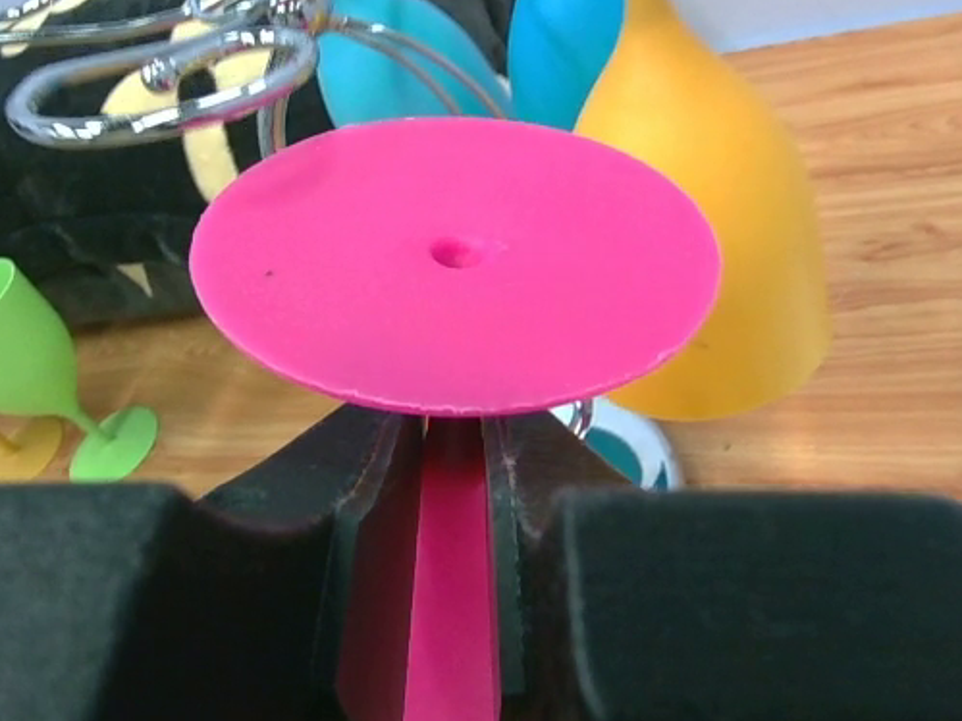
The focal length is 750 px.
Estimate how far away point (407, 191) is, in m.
0.12
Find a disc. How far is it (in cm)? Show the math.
Location: (427, 267)
Edge pixels: (191, 267), (718, 267)
Apparent span = 718 - 191 = 527 px
Actual span: about 7.1 cm
Depth = focal length * actual span / apparent span = 750 * 7.1 / 527 = 10.1 cm
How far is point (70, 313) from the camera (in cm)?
64.9
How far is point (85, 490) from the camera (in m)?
0.03
